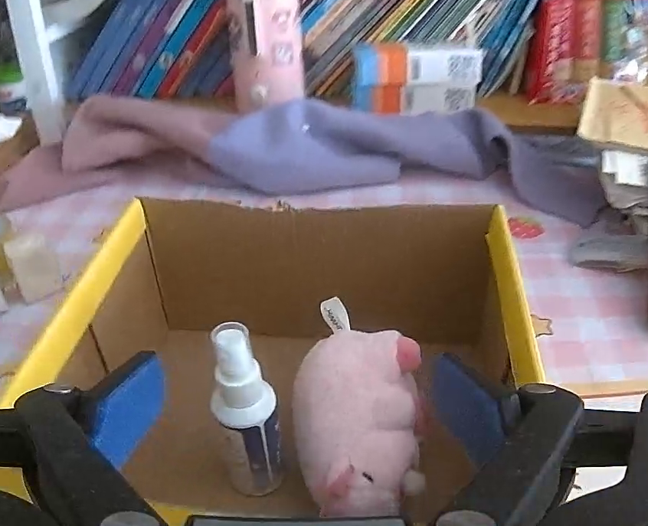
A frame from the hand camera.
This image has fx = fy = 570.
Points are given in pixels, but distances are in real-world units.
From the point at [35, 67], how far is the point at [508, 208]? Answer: 0.600 meters
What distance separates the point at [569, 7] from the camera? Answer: 0.624 meters
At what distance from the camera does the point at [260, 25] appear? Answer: 0.584 meters
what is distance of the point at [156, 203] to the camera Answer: 0.366 meters
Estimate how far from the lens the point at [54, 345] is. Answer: 0.266 meters
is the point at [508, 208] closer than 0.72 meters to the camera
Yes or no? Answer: yes
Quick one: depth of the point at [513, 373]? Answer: 0.272 meters
